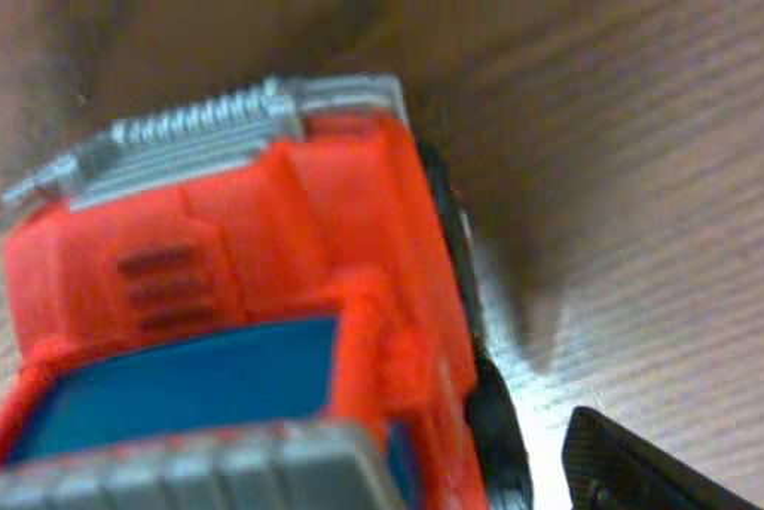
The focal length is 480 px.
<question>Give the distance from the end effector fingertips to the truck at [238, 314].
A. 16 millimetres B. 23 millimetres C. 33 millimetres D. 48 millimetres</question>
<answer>D</answer>
